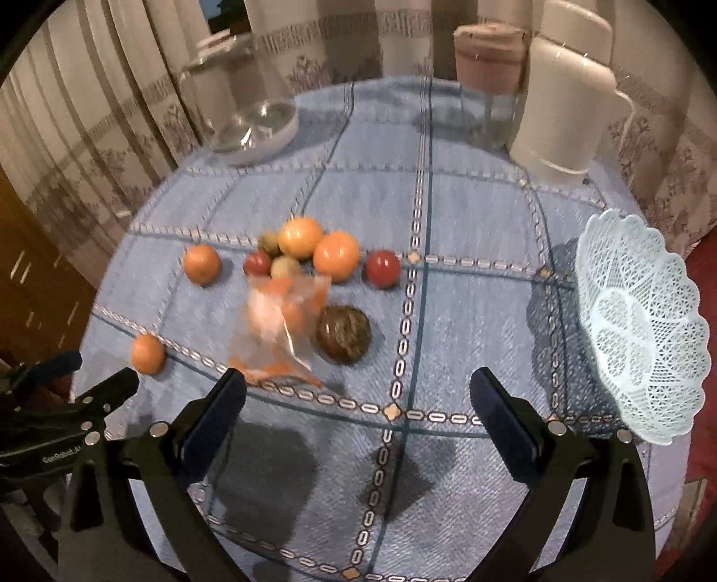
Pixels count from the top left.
Query: Give the 3D distance separating the pink lid near (489,85) and the brown wrinkled fruit near (344,339). In centimeters, please. Leave out the unit.
Result: 31.1
Query: Teleop here, how wide is the brown wrinkled fruit so I can set the jaws (centimeters)? Leave out the unit.
Result: 4.0
Query: Which one is less deep in the scene, the brown wrinkled fruit or the pink lid?
Result: brown wrinkled fruit
